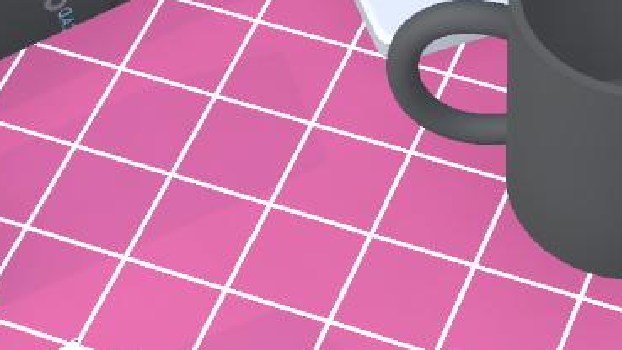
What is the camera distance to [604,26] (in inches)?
25.53

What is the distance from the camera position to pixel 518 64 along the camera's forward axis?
1.928 feet

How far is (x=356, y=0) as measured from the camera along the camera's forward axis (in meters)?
0.698

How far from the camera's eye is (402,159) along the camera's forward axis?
663 mm

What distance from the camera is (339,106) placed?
67.7 centimetres
